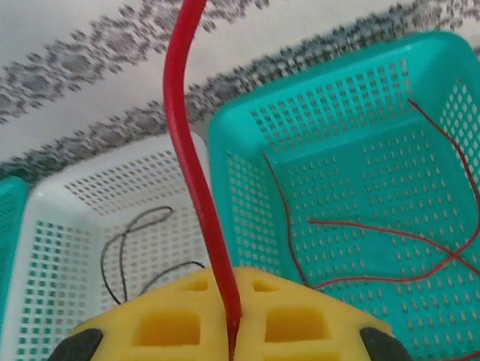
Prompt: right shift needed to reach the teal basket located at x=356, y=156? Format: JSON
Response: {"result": true}

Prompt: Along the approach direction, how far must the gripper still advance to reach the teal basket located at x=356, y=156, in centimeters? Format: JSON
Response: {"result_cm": 32.5}

